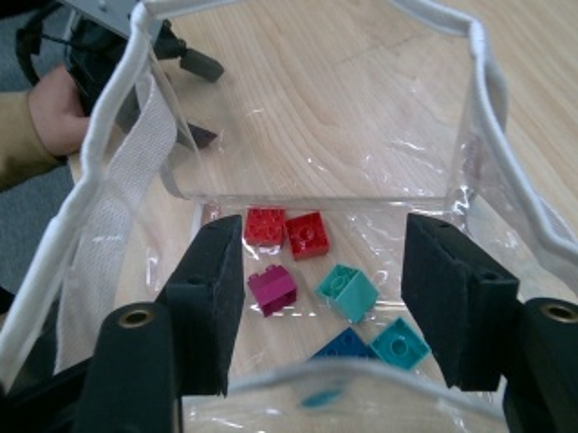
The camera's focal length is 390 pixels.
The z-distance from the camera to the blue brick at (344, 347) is 30.0 cm.
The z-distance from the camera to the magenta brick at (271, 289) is 29.3 cm.
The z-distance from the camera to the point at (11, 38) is 139.5 cm.
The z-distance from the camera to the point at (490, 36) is 40.4 cm.
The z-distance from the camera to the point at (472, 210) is 33.8 cm.
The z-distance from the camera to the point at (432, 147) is 36.4 cm.
